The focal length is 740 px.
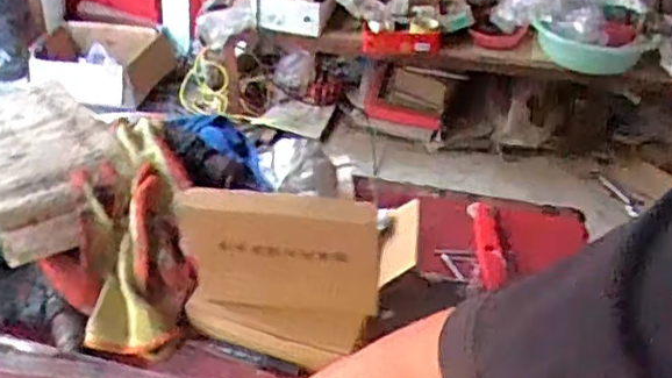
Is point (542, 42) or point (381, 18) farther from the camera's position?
point (381, 18)

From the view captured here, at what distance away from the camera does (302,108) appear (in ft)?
9.348

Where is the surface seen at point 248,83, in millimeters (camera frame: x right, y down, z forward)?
(-334, -403, 2806)

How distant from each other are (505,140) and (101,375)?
1.998 m

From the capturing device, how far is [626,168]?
261.2 cm

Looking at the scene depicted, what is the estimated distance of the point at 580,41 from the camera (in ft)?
7.522

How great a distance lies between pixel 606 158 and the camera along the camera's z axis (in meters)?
2.563

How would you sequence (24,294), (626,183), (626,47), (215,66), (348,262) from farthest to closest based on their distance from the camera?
(215,66) > (626,183) > (626,47) > (24,294) > (348,262)

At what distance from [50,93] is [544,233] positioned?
2.229 ft

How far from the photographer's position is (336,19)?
2.634 metres

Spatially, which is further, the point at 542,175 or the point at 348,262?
the point at 542,175

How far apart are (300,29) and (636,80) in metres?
1.188

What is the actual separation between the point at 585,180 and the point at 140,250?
210.1 centimetres

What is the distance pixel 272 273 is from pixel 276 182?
20.1cm

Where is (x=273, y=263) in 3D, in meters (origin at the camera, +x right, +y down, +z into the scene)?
(-0.063, 0.075, 0.742)

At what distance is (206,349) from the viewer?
798 millimetres

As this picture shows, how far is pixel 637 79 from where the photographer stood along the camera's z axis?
2519mm

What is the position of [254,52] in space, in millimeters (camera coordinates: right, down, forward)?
(-322, -534, 2895)

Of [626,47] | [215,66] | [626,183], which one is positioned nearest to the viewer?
[626,47]

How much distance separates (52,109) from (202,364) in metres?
0.415

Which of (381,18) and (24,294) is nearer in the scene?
(24,294)

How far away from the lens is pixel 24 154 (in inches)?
33.62

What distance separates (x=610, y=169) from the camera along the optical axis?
2590 mm
